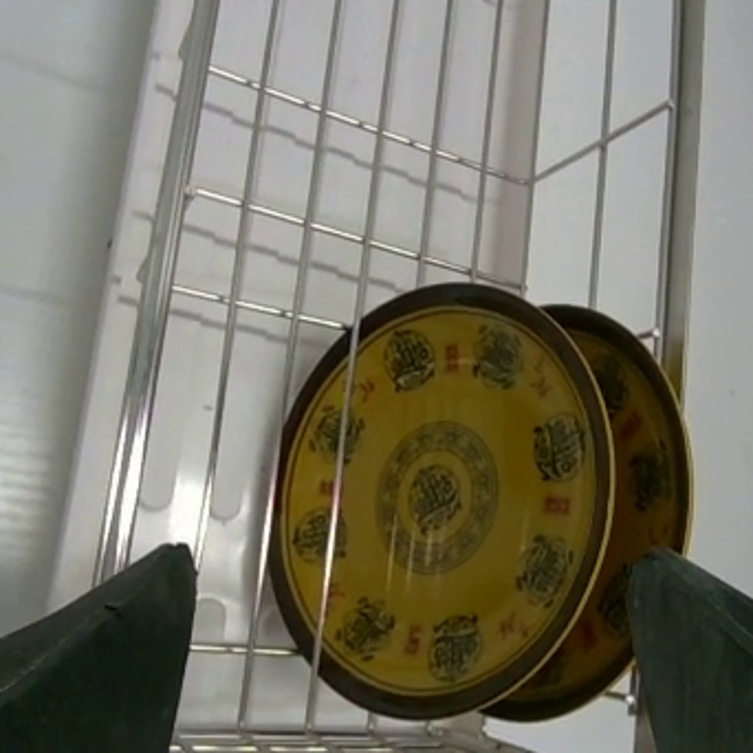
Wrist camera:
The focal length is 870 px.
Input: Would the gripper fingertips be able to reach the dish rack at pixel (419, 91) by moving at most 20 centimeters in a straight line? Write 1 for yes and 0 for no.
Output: 0
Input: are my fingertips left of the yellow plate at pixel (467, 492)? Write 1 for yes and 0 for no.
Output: 1
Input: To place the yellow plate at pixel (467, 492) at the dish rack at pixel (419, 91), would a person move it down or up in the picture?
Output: up
